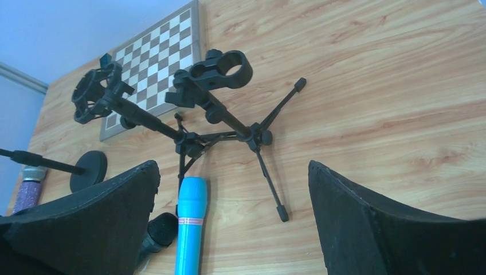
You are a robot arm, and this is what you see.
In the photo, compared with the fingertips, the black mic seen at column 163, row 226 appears lower.
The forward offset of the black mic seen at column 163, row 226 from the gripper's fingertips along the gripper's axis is 5 centimeters.
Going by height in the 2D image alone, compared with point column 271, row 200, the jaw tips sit higher.
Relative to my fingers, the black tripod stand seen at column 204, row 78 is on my left.
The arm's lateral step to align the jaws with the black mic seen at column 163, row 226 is 11 centimeters to the left.
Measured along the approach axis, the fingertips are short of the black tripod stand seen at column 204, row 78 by 9 centimeters.
